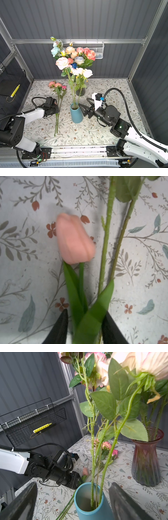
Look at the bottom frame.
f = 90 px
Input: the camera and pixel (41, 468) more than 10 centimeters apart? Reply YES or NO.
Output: YES.
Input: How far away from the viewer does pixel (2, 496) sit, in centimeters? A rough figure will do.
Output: The camera is separated from pixel (2, 496) by 57 centimeters.
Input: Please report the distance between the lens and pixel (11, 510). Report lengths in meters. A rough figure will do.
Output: Pixel (11, 510) lies at roughly 0.06 meters from the camera.
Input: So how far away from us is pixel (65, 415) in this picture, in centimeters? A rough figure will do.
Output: Pixel (65, 415) has a depth from the camera of 68 centimeters.
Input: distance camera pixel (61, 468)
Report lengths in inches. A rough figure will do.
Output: The estimated depth of pixel (61, 468) from the camera is 13 inches.
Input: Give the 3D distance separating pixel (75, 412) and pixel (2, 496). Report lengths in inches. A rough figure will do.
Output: Measured point to point, pixel (75, 412) and pixel (2, 496) are 32 inches apart.
